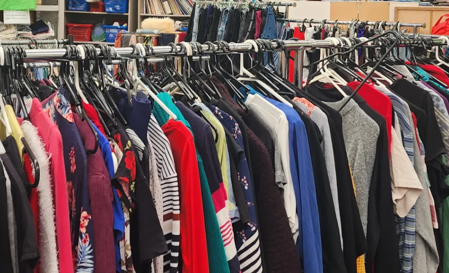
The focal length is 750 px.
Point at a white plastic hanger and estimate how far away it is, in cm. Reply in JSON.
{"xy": [146, 87], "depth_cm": 308.2}
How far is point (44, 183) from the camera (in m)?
2.56
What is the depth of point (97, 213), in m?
2.61
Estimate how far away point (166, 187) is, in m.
2.85
